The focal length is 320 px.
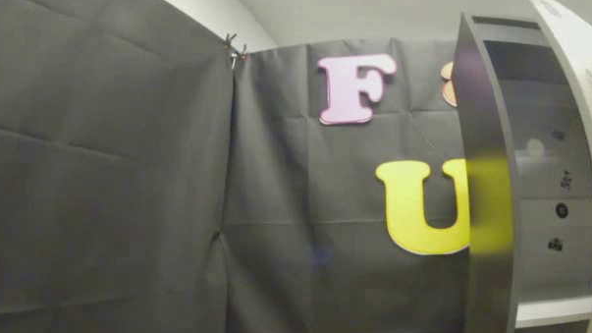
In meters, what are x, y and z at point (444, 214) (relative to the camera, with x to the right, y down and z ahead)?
(0.454, 0.152, 0.874)

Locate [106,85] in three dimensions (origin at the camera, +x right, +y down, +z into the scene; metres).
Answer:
(-0.508, -0.274, 0.725)

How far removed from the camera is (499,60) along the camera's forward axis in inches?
23.88

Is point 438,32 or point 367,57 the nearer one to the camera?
point 367,57

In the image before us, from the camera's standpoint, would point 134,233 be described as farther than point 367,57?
No

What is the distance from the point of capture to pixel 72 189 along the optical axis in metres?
0.58

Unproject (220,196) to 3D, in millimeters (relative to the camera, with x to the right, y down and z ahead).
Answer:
(-255, 111, 1031)

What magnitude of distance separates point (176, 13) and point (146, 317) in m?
1.21

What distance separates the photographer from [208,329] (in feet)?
2.63

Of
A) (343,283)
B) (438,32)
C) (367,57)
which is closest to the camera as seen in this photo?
(343,283)

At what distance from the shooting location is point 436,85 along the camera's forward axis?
104.6cm

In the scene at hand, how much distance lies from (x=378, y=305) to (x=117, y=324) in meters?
0.74

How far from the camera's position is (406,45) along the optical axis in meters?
1.14

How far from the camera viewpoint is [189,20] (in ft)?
3.65

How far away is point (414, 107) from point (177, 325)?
1093 millimetres

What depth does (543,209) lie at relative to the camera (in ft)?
2.03

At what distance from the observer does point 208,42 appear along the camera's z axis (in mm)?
1196

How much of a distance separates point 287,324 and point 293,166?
1.965 ft

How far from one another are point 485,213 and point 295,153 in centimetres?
66.3

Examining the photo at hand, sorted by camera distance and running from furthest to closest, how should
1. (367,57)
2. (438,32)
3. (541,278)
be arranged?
(438,32)
(367,57)
(541,278)

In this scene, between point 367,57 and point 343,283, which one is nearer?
point 343,283

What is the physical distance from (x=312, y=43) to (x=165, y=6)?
62.8 centimetres

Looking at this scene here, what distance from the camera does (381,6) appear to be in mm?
2308
